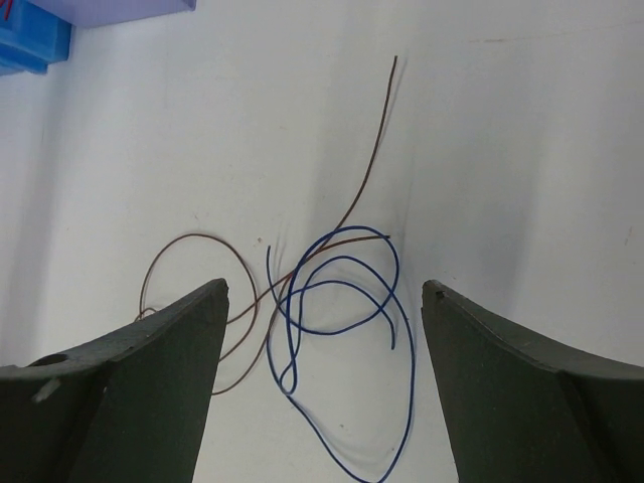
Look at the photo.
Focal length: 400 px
Checking: how far is pixel (44, 58) from my camera right now?
about 41.0 centimetres

Which is farther away in this picture, pixel (43, 145) or pixel (252, 244)?
pixel (43, 145)

What's the distance to pixel (159, 83) from the camera position?
about 36.1 centimetres

